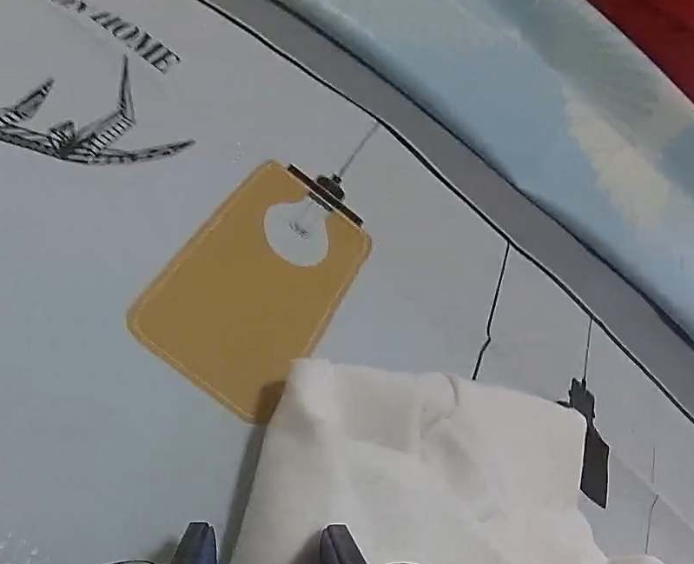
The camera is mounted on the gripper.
The spot at (266,290) appears at a camera distance of 0.232m.
The spot at (38,45) lies at roughly 0.245m from the camera.
The distance from the camera to the spot at (54,252) is 0.196m.
Measured in 3D, the distance from the spot at (38,45) to the spot at (222,35) is 0.096m.
The front-to-back separation from the spot at (123,222) back to the spot at (565,219) is 0.169m.
The z-distance from the camera to the spot at (511,188) is 0.375m.
